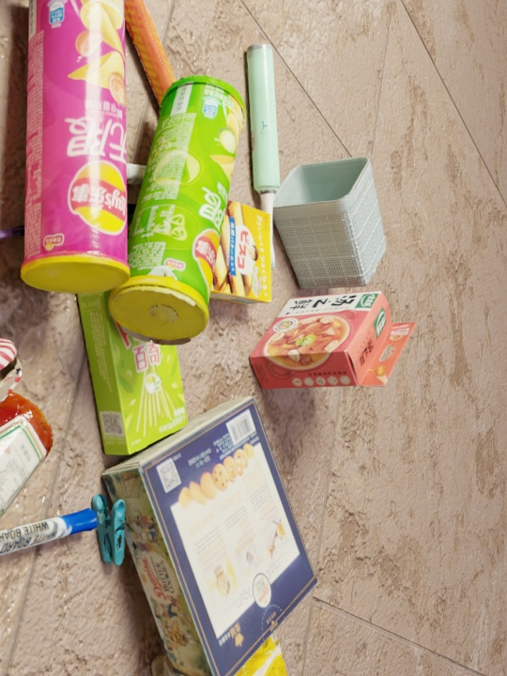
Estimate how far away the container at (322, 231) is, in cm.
90.4
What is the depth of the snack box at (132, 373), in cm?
67.0
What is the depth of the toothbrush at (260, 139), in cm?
85.7
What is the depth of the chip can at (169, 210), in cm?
65.5
